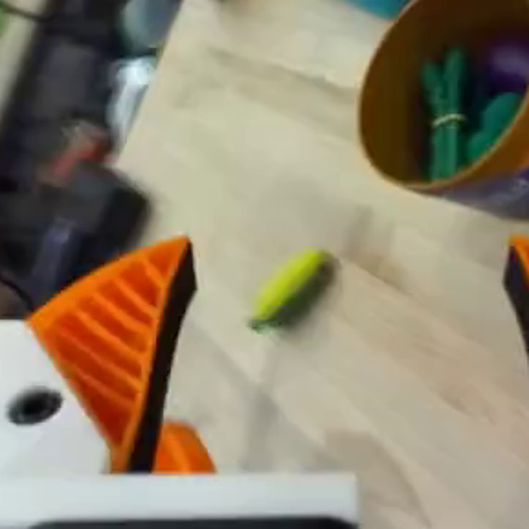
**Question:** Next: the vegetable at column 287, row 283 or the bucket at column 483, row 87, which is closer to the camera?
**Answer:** the bucket

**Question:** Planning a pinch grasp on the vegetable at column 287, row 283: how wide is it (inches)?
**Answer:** approximately 1.8 in

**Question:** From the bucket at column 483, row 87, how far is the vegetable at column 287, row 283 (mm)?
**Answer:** approximately 235 mm

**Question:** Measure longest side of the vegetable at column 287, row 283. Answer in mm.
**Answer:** approximately 93 mm

